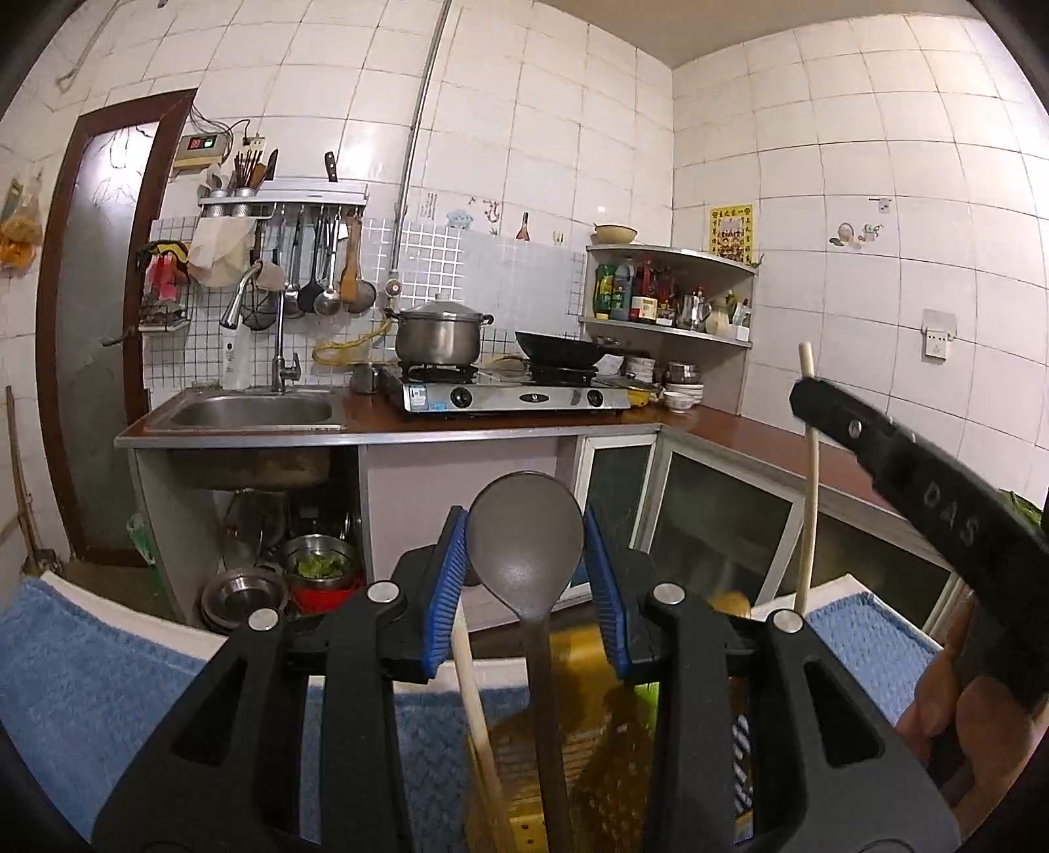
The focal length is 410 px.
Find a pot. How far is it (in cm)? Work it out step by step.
Pixel: (435, 332)
Endpoints: (439, 301), (439, 365)
Apparent size = 365 - 301 = 64 px
Physical size ≈ 17.9 cm
Distance = focal length × physical size / apparent size = 410 × 17.9 / 64 = 114.7 cm
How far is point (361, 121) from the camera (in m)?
1.085
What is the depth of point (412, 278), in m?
1.341
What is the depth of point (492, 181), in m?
1.387
